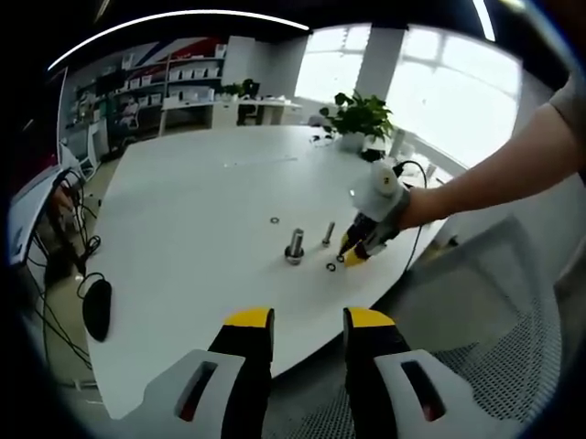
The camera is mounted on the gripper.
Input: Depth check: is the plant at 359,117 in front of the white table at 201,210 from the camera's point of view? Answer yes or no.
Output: no
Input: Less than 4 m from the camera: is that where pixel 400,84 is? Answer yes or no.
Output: yes
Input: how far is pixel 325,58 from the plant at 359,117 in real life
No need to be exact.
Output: 3.5 m
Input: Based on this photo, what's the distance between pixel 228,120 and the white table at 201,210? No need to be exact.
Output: 2.8 m
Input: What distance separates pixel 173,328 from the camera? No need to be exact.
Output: 0.2 m
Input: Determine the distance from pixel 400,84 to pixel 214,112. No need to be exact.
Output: 2.8 m
